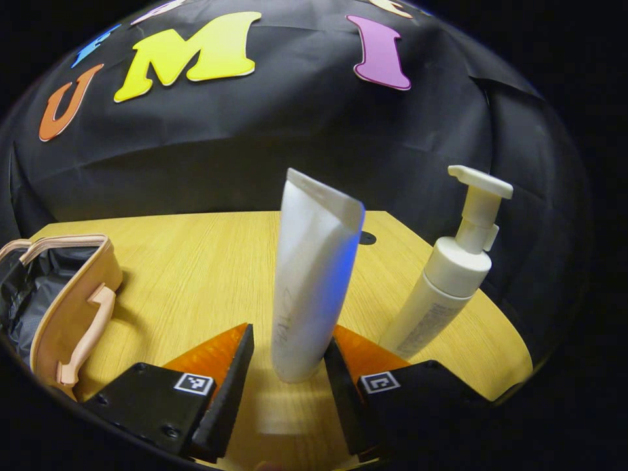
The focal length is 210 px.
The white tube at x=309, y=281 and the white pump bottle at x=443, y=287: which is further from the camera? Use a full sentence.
From the camera's viewpoint, the farther of the white tube at x=309, y=281 and the white pump bottle at x=443, y=287 is the white pump bottle.
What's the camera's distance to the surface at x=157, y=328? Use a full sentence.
Measured from the camera, the surface at x=157, y=328 is 14.4 centimeters away.
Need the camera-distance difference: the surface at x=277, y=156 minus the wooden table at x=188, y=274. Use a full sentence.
Relative to the wooden table at x=188, y=274, the surface at x=277, y=156 is further back by 14.3 centimeters.
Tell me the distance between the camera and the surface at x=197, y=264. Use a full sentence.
The surface at x=197, y=264 appears at a camera distance of 24.9 centimeters.
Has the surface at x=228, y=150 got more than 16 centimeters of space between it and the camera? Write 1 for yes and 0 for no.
1
